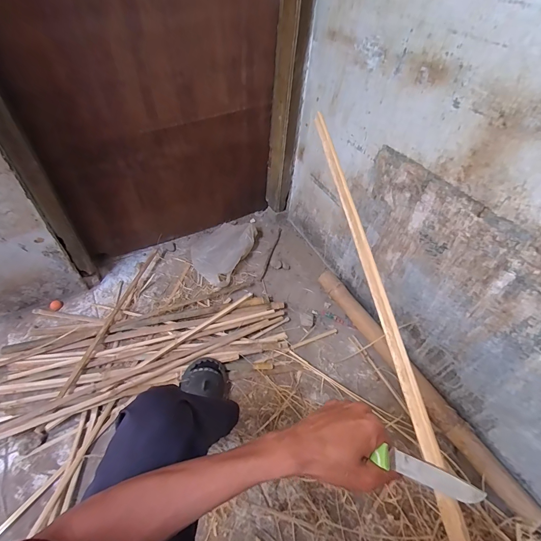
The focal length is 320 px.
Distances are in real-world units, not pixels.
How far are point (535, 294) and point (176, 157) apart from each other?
111.3 cm

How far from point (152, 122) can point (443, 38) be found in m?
0.815

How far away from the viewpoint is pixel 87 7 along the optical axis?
0.754 metres

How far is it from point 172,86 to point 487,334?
1130 millimetres

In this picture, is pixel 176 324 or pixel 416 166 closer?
pixel 416 166

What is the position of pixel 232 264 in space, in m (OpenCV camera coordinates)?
(-0.161, -0.027, 1.298)

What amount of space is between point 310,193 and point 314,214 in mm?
87

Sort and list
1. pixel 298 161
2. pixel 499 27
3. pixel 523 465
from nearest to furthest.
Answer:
pixel 499 27, pixel 523 465, pixel 298 161

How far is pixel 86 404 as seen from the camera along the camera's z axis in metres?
0.945

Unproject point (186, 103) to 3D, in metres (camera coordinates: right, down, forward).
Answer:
(-0.288, -0.564, 1.053)

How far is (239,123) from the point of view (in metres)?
1.209

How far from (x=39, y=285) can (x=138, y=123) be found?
0.688m

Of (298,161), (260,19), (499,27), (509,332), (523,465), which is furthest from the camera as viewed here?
(298,161)

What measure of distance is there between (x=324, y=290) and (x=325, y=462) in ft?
3.048

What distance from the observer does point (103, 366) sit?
3.426 feet

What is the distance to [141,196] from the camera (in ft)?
4.002

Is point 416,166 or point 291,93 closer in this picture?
point 416,166

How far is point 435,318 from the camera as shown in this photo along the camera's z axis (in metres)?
0.958

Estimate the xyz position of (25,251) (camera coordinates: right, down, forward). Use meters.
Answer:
(-0.818, -0.063, 1.009)

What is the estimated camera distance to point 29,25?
71.0cm

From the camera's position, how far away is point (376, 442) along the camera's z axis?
352 mm

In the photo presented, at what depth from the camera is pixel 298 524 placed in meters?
0.829

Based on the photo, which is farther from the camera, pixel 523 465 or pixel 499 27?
pixel 523 465
